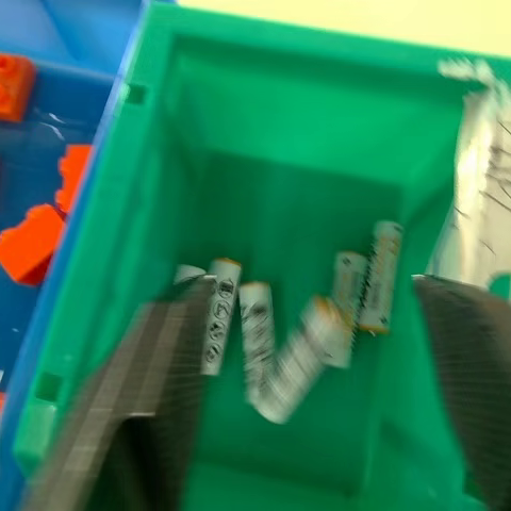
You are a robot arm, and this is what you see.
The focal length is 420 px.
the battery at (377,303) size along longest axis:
51 mm.
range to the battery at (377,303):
185 mm.
